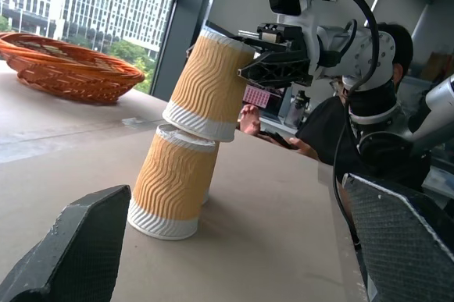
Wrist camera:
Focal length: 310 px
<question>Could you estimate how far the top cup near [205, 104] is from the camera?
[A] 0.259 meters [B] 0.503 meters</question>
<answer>A</answer>
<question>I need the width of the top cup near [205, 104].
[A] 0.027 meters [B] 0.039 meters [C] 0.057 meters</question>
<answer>C</answer>
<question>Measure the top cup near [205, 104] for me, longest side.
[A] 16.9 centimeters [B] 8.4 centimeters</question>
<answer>B</answer>
